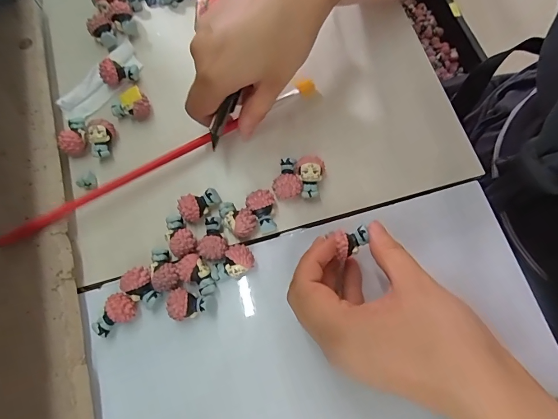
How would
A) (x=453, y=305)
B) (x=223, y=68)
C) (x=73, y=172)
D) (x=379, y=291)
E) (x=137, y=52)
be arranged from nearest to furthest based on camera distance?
1. (x=453, y=305)
2. (x=223, y=68)
3. (x=379, y=291)
4. (x=73, y=172)
5. (x=137, y=52)

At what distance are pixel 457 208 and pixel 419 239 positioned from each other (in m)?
0.036

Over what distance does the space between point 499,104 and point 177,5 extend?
37.0cm

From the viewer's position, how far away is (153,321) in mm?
236

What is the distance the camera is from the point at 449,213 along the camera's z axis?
0.834 ft

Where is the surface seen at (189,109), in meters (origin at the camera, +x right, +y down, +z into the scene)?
(-0.062, -0.069, 0.246)

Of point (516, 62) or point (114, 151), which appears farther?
point (516, 62)

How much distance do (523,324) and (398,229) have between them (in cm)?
9.1

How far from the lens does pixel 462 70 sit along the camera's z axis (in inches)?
33.77

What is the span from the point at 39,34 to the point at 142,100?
0.118m

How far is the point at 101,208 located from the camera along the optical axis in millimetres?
262

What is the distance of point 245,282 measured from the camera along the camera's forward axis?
0.804 feet

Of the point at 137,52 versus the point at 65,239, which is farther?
the point at 137,52

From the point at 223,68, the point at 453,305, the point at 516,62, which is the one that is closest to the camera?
the point at 453,305

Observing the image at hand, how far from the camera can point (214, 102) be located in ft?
0.754

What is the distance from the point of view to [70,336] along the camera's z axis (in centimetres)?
22.2

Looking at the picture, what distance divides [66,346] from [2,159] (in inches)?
5.85

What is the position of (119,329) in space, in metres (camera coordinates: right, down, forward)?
(-0.105, 0.079, 0.232)

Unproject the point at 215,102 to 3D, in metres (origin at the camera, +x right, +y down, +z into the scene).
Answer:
(-0.041, -0.069, 0.230)

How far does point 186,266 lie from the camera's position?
0.747ft

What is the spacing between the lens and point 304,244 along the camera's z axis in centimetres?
25.3

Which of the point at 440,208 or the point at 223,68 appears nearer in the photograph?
the point at 223,68

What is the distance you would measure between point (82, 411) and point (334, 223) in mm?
197
